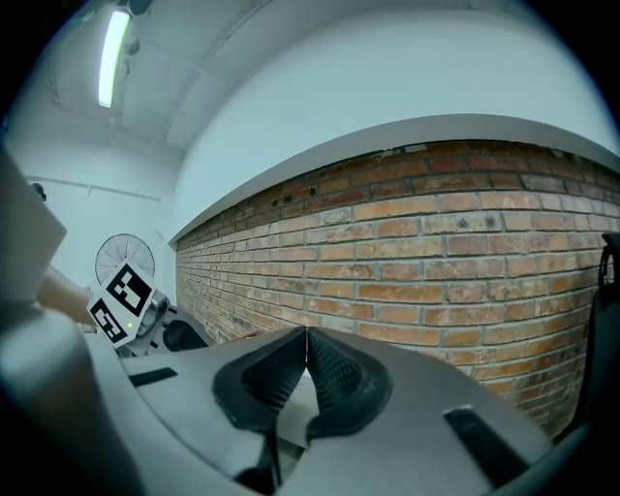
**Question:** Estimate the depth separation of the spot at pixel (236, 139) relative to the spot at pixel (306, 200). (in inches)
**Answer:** About 3.5 in.

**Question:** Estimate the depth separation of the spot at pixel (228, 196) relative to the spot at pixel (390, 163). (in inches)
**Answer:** About 9.3 in.

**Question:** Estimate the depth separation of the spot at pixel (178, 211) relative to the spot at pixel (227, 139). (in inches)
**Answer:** About 21.2 in.

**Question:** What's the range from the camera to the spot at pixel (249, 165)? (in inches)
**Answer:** About 19.6 in.

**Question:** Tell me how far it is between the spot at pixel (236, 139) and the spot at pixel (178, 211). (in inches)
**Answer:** About 47.2 in.

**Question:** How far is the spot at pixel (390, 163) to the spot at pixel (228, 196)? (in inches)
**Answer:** About 26.0 in.

